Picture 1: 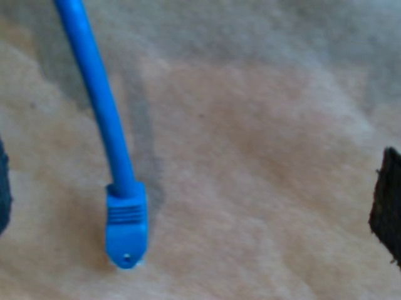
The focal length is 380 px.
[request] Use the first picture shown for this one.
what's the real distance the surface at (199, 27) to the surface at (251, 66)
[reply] 0.02 m.
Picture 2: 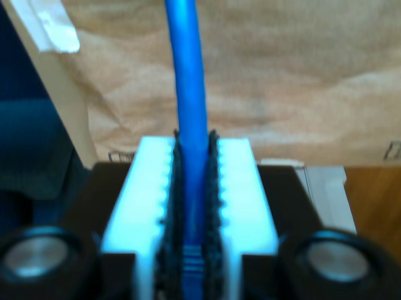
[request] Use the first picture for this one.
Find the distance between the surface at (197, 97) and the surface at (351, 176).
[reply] 0.06 m.
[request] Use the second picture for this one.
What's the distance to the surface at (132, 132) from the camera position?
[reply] 0.48 m.
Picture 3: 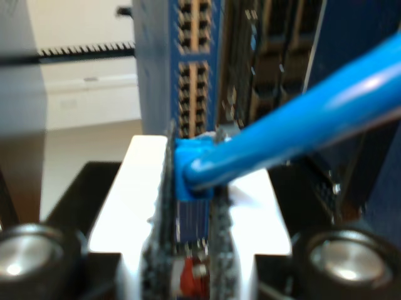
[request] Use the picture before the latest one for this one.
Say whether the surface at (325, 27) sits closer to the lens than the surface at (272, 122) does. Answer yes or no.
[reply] Yes.
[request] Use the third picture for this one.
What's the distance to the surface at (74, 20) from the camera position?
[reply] 2.59 m.
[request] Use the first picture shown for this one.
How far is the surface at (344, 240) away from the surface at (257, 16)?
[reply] 0.08 m.
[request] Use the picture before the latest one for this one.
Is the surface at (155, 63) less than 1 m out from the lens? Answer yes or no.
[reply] Yes.
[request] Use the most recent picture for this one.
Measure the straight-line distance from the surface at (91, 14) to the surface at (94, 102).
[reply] 0.64 m.
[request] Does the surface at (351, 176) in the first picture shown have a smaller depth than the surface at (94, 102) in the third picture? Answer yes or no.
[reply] Yes.
